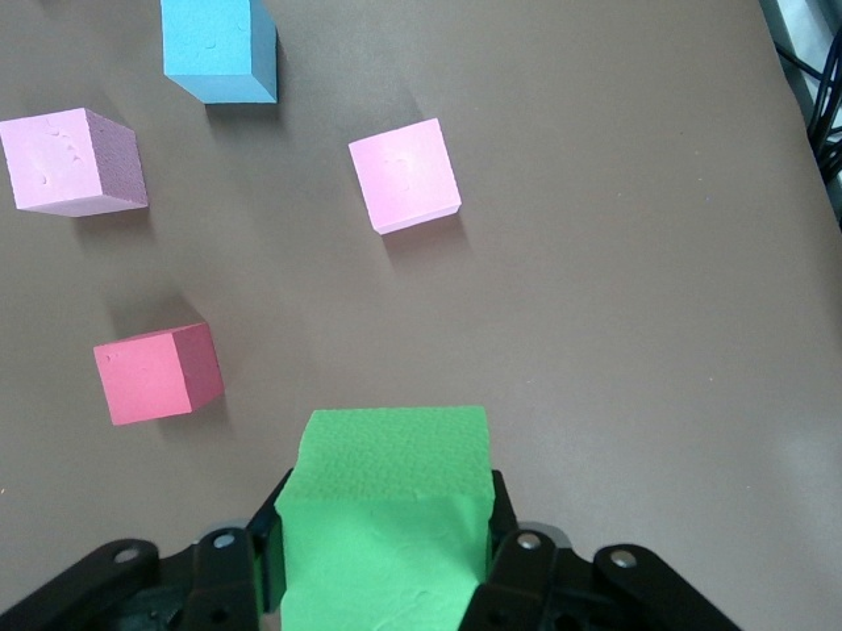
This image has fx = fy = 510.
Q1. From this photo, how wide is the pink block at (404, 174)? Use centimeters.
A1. roughly 6.2 centimeters

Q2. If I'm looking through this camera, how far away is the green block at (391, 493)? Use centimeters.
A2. About 12.5 centimeters.

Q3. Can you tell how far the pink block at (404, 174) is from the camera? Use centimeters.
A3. Approximately 34.5 centimeters.

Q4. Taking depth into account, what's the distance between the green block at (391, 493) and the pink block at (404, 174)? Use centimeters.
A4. My estimate is 26.2 centimeters.

